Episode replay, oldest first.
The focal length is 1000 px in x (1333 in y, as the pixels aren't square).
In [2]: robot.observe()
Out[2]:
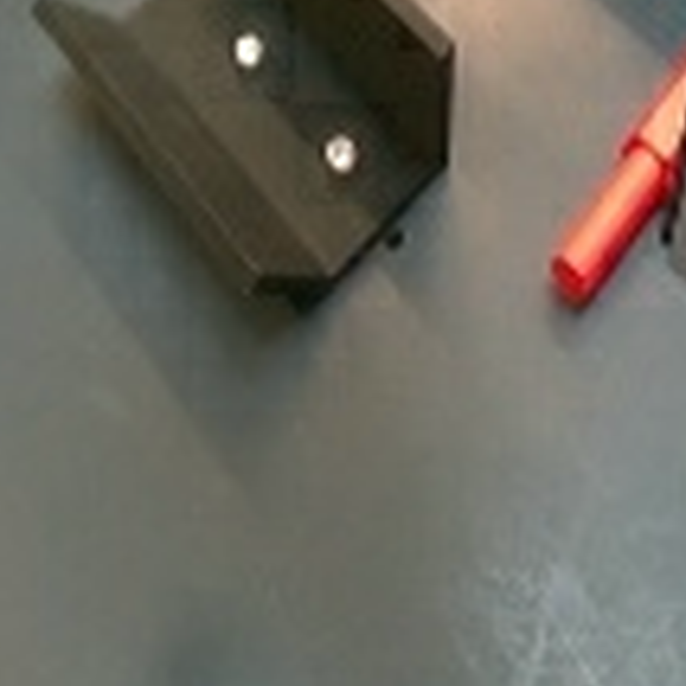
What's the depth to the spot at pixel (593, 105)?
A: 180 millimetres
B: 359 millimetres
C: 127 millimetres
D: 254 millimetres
B
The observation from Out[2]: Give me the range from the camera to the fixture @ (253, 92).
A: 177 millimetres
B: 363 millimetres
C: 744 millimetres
B
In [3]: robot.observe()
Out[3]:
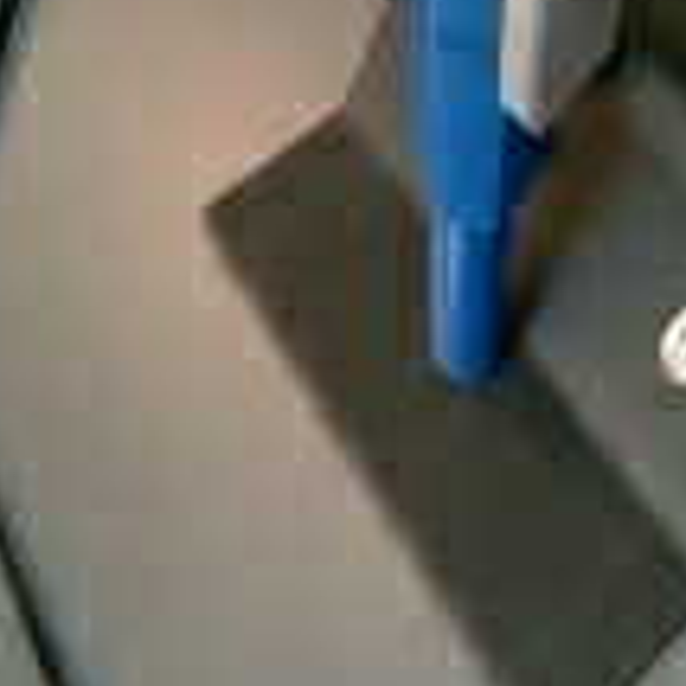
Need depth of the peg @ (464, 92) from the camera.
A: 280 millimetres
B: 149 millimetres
B
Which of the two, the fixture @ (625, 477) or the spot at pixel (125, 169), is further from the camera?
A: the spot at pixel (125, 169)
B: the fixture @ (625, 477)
A
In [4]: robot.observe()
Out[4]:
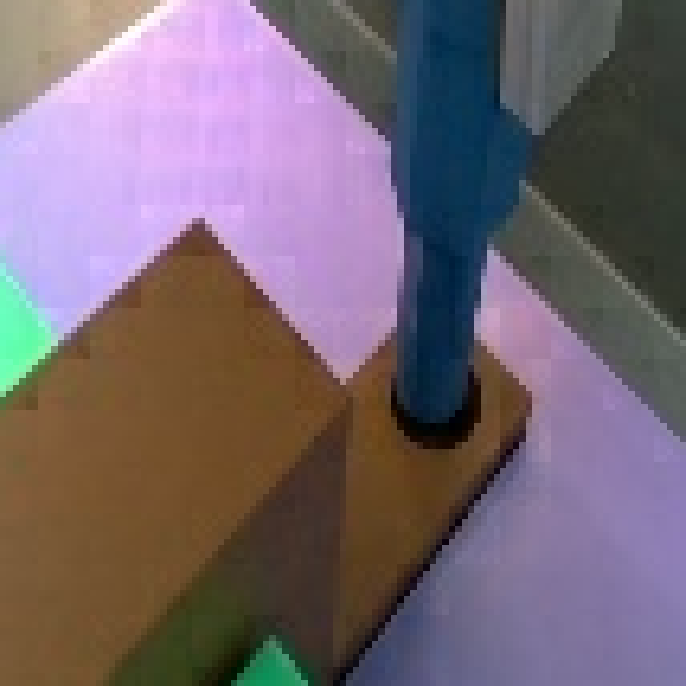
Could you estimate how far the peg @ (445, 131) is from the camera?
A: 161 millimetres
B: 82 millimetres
A
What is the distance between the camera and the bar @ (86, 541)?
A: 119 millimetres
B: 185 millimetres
A
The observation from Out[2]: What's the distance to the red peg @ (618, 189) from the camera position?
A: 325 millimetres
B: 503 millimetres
A
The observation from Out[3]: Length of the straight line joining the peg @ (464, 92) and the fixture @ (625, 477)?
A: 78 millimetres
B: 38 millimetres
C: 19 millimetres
A
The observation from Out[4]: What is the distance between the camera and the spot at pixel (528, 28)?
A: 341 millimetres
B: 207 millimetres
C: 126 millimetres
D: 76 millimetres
C
